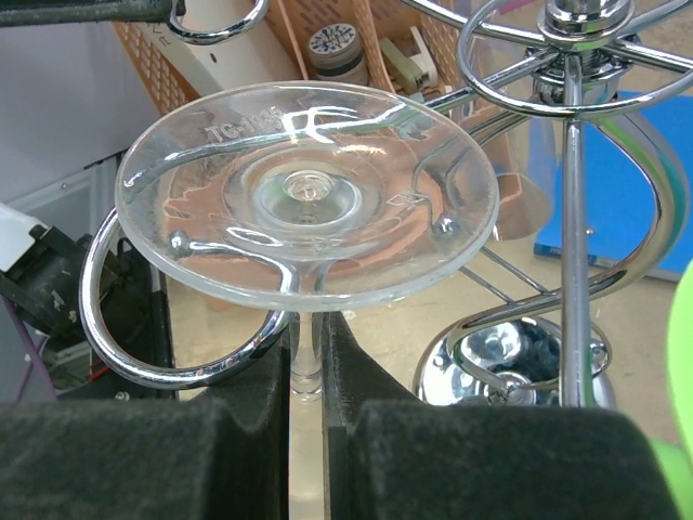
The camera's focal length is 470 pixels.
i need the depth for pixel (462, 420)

3.4 cm, roughly.

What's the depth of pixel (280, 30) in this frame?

Depth: 55.3 cm.

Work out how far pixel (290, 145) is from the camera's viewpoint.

Somewhere near 9.9 cm.

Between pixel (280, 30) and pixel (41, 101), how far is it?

Estimated: 32.0 cm.

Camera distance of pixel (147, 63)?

Close to 48.6 cm.

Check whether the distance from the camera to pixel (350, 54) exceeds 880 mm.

no

